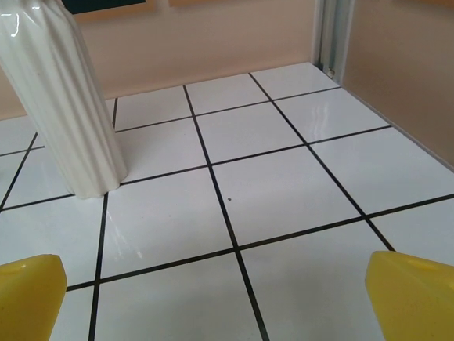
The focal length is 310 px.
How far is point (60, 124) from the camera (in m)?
0.233
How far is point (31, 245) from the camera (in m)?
0.246
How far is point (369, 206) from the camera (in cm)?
23.8
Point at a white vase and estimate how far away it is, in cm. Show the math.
Pixel: (35, 39)
Opposite edges: (15, 90), (89, 57)
Apparent span = sqrt((89 - 15)^2 + (90 - 57)^2) = 81 px
Real span ≈ 5.7 cm
Depth = focal length * real span / apparent span = 310 * 5.7 / 81 = 21.8 cm
